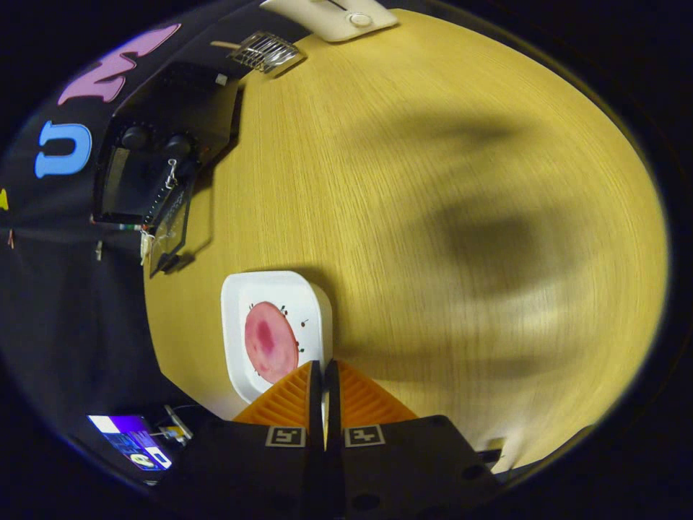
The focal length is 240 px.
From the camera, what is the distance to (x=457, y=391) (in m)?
0.13

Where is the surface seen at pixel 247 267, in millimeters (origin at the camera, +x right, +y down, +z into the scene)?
(-105, 9, 236)

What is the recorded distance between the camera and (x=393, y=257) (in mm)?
159

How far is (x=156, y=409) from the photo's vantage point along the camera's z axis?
66.8 cm

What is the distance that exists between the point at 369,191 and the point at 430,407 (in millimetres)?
192

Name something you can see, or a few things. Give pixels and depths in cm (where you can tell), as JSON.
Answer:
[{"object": "toaster oven", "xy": [159, 162], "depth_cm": 22.5}, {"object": "tabletop", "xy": [437, 180], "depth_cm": 14.4}, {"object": "white plate", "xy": [307, 304]}]

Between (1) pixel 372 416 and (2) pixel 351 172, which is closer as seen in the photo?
(1) pixel 372 416

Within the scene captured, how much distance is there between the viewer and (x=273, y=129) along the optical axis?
232 millimetres

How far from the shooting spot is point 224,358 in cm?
26.3

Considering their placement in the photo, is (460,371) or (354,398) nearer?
(354,398)

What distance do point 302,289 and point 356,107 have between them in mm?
196

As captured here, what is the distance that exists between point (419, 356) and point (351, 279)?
0.266 ft

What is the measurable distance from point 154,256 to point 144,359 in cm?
86.6

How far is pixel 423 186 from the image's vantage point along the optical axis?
149 millimetres

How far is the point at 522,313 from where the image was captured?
4.45 inches

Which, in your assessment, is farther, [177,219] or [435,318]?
[177,219]

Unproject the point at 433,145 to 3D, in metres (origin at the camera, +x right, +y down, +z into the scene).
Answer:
(0.064, -0.095, 0.145)

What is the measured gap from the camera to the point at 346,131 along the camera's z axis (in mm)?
182
